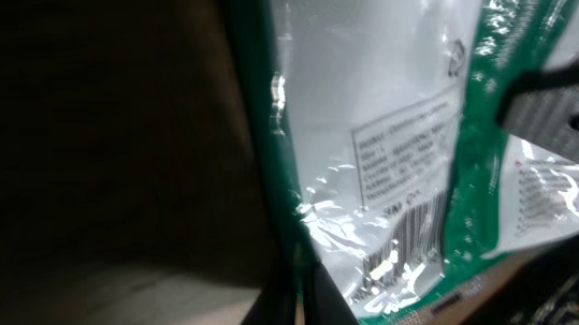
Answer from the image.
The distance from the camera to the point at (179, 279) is 3.0 inches.
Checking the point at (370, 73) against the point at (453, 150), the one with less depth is the point at (370, 73).
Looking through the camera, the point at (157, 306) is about 3.0 inches away.
